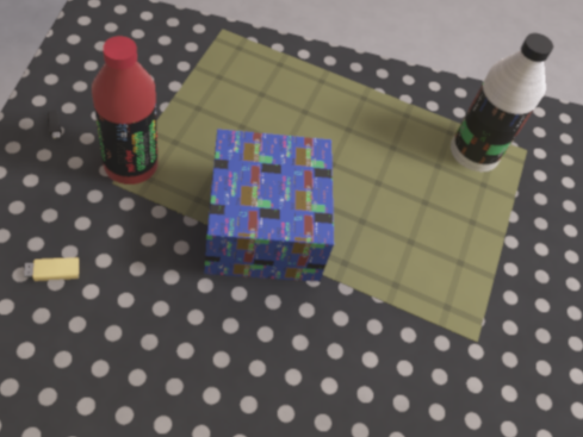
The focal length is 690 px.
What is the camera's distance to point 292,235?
0.662m

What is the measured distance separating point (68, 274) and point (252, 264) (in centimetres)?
18.3

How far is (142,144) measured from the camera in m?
0.712

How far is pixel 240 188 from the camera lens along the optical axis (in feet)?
2.236

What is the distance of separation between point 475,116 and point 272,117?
0.796 ft

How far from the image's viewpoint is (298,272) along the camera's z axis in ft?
2.343

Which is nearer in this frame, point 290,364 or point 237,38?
point 290,364

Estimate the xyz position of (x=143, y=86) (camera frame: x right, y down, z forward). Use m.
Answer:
(-0.143, -0.128, 0.657)

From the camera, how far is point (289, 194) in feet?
2.250

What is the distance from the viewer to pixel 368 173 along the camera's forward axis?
818mm

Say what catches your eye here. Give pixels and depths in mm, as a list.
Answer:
- bottle [125,114]: 662 mm
- plug [53,269]: 691 mm
- box [271,206]: 676 mm

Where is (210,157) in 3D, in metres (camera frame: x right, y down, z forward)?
(-0.095, -0.071, 0.798)

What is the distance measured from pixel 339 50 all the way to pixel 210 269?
1.247ft

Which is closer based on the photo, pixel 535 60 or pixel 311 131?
pixel 535 60

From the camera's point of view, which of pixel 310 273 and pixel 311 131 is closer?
pixel 310 273

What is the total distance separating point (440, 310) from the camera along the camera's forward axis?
2.416 ft

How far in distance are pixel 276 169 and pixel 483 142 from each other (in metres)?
0.262

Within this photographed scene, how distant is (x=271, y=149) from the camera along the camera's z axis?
2.336 feet
